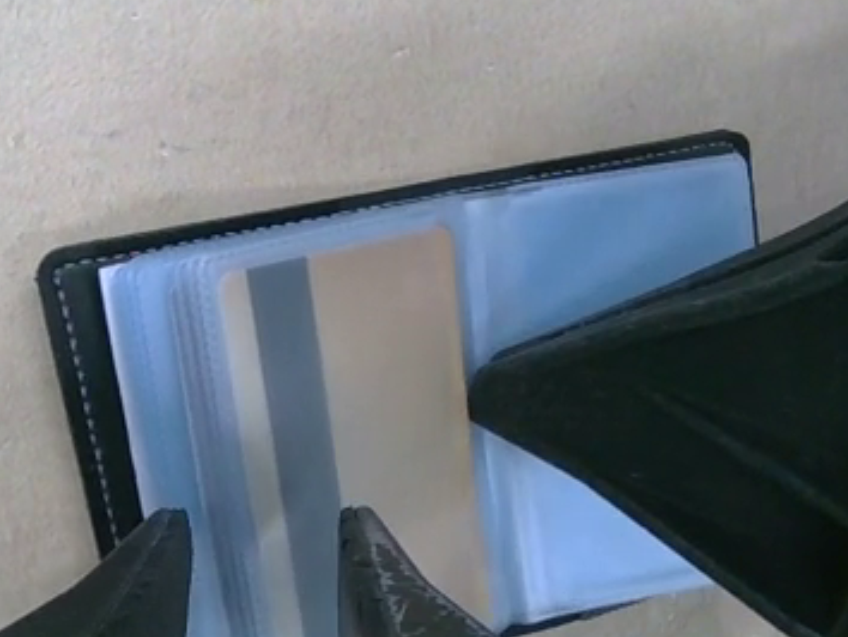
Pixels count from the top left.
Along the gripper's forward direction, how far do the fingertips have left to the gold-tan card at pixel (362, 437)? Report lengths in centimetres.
Roughly 3.1 centimetres
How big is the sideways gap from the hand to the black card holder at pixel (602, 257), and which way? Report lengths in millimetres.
70 millimetres to the right
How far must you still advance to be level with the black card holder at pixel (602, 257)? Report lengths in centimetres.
Roughly 6.9 centimetres
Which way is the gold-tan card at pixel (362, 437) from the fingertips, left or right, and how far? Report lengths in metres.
0.018 metres to the right
